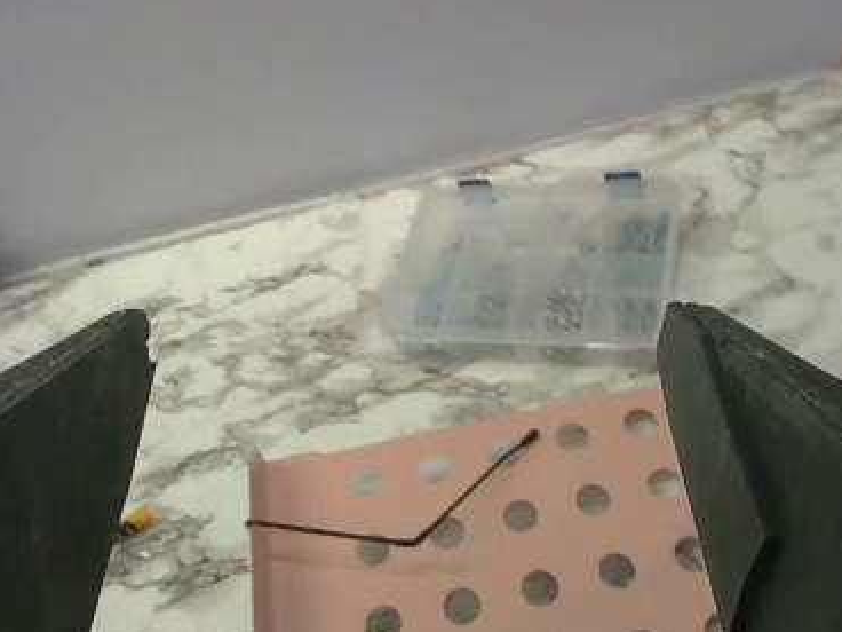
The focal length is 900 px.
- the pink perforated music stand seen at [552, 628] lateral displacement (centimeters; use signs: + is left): -6
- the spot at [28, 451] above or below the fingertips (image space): below
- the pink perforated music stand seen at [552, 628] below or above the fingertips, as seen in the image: below
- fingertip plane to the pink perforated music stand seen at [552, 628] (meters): 0.05
